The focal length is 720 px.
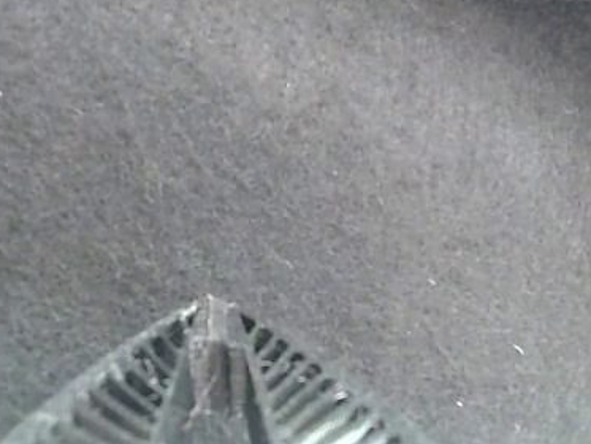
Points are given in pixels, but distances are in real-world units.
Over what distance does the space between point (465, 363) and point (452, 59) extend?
73 mm

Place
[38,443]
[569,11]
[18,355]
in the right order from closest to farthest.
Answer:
[38,443] < [18,355] < [569,11]

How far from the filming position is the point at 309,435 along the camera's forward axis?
0.097 meters

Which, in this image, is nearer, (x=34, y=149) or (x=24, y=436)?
(x=24, y=436)

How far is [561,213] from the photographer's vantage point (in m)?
0.178

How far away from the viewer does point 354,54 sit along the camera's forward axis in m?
0.174

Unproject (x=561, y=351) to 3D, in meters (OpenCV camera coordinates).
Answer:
(0.061, 0.030, 0.171)

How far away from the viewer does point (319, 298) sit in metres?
0.161

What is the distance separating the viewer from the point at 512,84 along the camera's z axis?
18.1 centimetres

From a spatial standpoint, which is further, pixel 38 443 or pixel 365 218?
pixel 365 218

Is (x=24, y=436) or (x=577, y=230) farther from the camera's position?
(x=577, y=230)

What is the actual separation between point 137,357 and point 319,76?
8.7cm

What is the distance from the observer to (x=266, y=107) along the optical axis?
16.7 centimetres

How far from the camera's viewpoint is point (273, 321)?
15.8 cm

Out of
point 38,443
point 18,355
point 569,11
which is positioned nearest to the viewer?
point 38,443

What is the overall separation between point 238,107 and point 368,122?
0.031m

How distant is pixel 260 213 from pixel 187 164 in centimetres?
2.0

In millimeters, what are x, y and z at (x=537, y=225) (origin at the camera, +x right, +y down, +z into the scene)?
(58, 1, 176)

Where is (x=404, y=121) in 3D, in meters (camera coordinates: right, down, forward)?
(0.026, -0.024, 0.173)

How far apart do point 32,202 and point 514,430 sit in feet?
0.385

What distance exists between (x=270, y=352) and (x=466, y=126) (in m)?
0.088

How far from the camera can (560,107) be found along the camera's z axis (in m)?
0.183

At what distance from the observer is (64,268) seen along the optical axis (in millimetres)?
151
